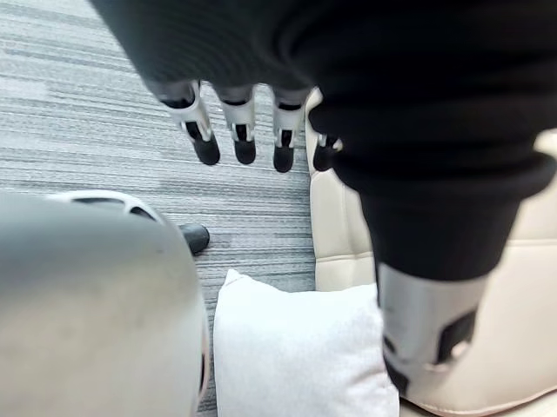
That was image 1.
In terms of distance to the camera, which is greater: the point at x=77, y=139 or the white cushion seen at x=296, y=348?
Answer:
point at x=77, y=139
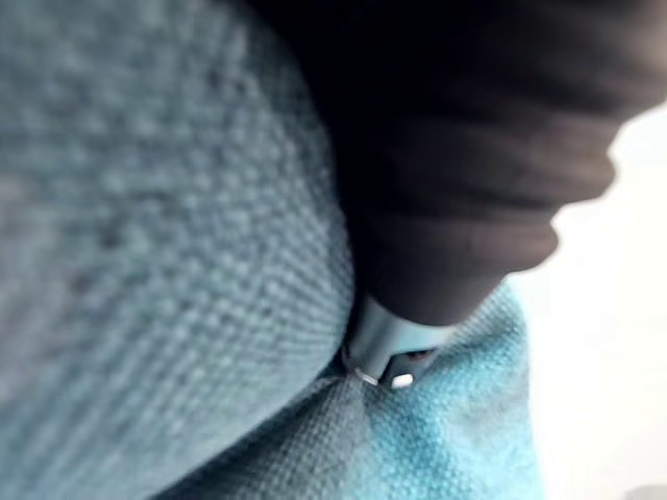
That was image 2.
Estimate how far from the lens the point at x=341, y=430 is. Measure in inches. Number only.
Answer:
3
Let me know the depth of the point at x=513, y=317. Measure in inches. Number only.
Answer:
3
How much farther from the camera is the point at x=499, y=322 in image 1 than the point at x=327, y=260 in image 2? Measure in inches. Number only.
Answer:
8
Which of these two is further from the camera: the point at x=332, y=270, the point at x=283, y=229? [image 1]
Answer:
point at x=283, y=229
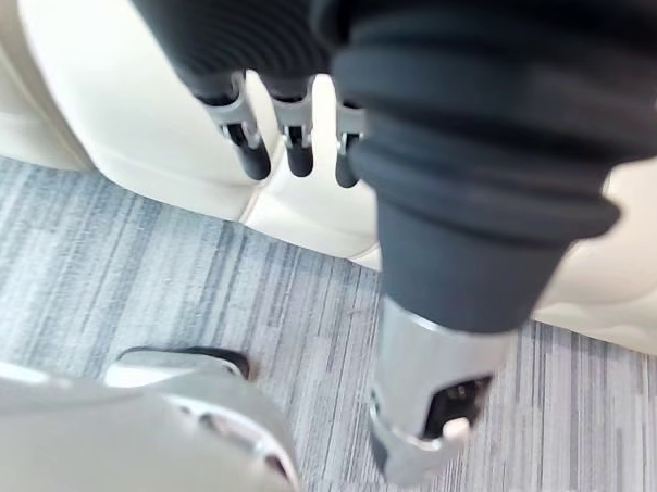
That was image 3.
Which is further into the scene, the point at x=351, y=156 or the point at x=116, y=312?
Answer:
point at x=116, y=312
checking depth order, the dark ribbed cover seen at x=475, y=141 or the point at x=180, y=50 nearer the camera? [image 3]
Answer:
dark ribbed cover seen at x=475, y=141
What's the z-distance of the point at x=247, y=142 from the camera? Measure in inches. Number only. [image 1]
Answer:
7
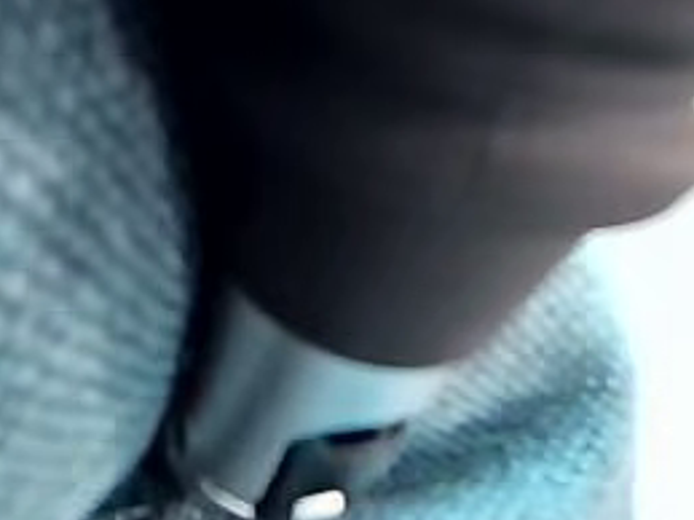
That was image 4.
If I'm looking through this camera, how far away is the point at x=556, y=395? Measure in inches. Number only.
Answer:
4
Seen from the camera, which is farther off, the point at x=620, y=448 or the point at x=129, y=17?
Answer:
point at x=620, y=448
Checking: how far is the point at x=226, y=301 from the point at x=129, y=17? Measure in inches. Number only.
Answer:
1
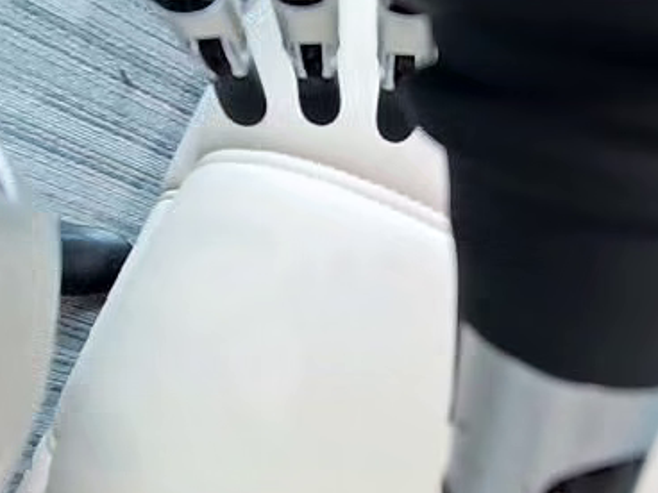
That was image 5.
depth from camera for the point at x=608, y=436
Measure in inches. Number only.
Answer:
2
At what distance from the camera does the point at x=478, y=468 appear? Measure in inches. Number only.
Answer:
3
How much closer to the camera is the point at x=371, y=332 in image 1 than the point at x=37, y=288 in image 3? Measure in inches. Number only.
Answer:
11
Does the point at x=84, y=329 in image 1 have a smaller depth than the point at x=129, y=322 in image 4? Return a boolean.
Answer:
False
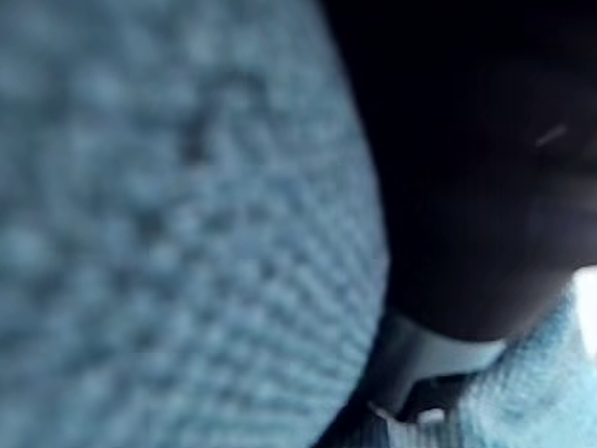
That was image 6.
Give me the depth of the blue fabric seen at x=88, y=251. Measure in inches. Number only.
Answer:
2
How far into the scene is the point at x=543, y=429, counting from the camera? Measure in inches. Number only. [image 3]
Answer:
29
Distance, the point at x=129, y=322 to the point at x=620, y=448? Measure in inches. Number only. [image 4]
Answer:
2
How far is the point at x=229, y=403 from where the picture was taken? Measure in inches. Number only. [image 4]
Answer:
3
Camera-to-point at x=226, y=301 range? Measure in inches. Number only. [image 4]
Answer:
3
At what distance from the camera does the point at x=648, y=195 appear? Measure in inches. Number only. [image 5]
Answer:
2
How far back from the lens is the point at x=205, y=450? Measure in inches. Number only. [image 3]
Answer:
6
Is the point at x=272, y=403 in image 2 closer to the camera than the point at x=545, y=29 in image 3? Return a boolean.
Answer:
False
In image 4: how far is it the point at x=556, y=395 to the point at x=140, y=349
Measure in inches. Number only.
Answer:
2
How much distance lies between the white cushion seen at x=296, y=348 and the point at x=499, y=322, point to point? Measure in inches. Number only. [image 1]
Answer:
8
